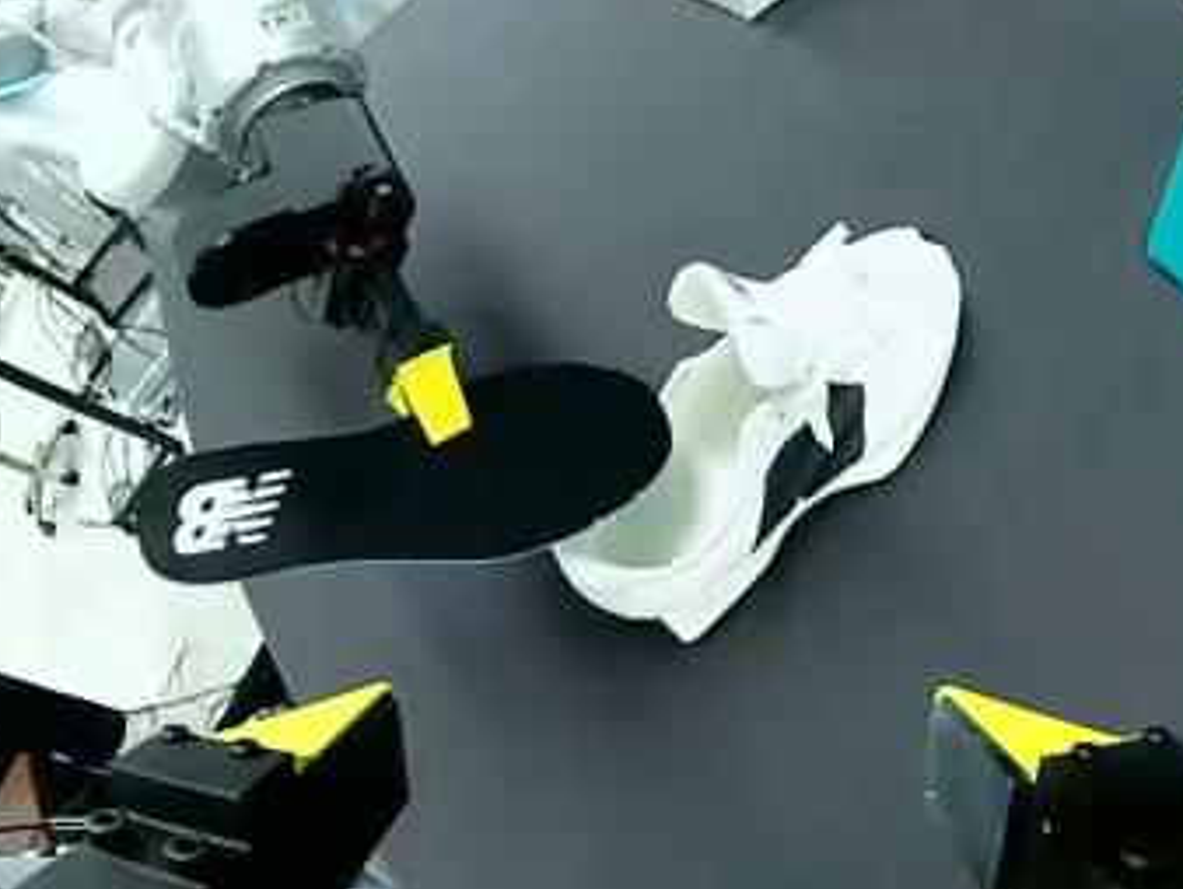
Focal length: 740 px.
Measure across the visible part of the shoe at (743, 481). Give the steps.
True size ≈ 24.6 cm
Edge pixels: (676, 633), (850, 240)
Size in the image = √((850 − 676)² + (633 − 240)²) = 430 px
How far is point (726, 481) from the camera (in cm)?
39.4
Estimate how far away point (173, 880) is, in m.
0.050
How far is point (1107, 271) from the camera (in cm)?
41.8
